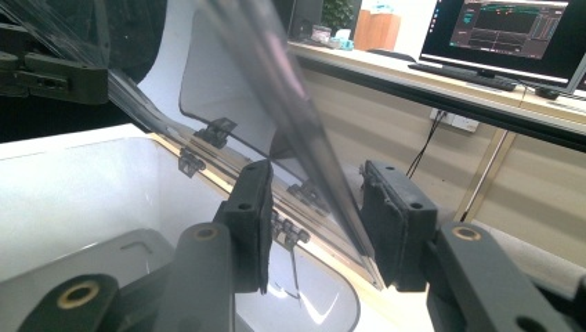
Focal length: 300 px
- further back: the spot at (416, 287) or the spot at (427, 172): spot at (427, 172)
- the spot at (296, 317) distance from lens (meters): 0.185
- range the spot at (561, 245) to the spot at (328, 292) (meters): 1.328
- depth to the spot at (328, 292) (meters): 0.160
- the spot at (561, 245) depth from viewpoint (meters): 1.067
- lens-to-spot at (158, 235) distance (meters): 0.291
